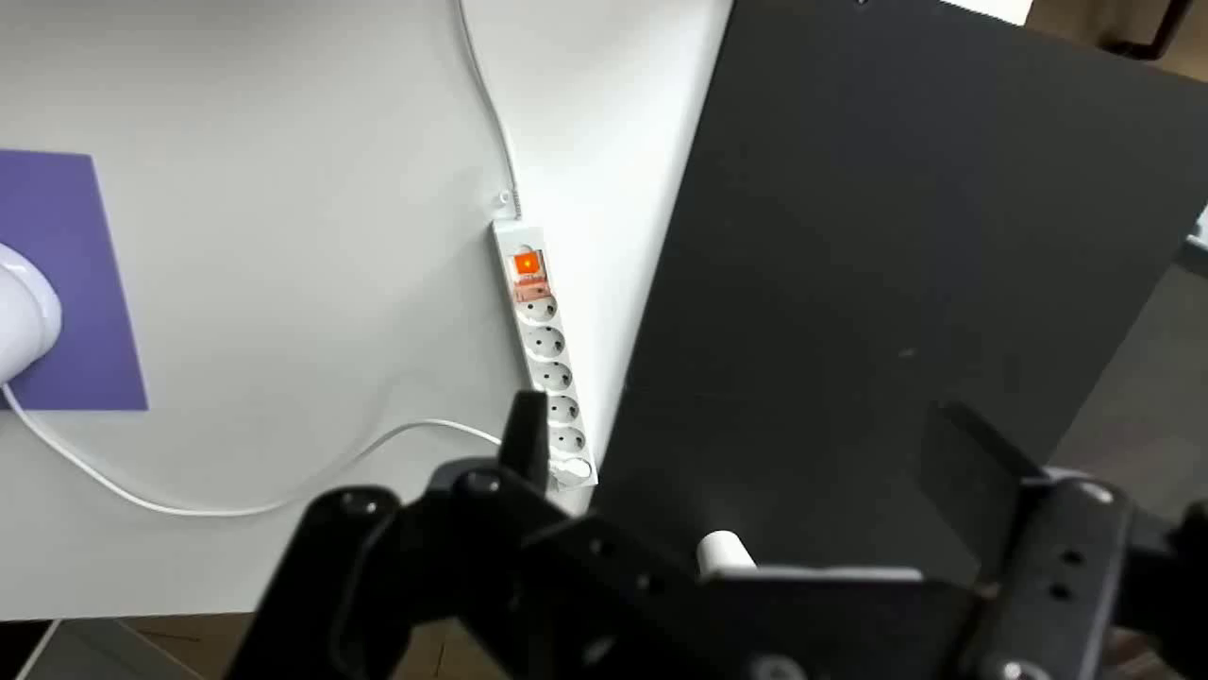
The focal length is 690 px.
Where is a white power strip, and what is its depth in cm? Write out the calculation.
Location: (517, 237)
Edge pixels: (523, 357), (568, 346)
Span in pixels = sqrt((568 - 523)^2 + (357 - 346)^2) = 46 px
True span: about 4.7 cm
Depth = focal length * true span / span in pixels = 690 * 4.7 / 46 = 70.5 cm
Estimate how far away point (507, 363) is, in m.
0.761
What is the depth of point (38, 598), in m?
0.796
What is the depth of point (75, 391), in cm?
69.0
